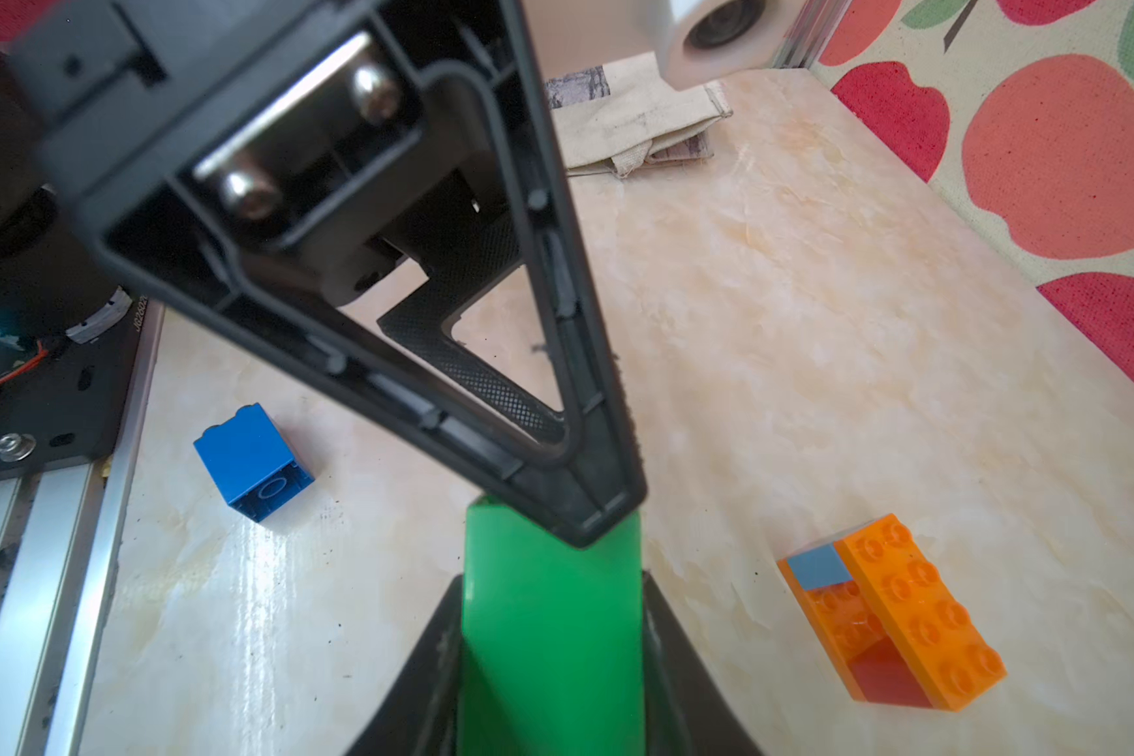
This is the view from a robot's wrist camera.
If a spotlight sweeping sideways lit the orange brick @ x=958, y=667 first and then the blue lego brick @ x=253, y=466, which way was it moving, right or left? Answer: Left
If the blue lego brick @ x=253, y=466 slid steadily leftward across the picture while the orange brick @ x=958, y=667 stayed put, would their side-to-side gap shrink at first? Answer: No
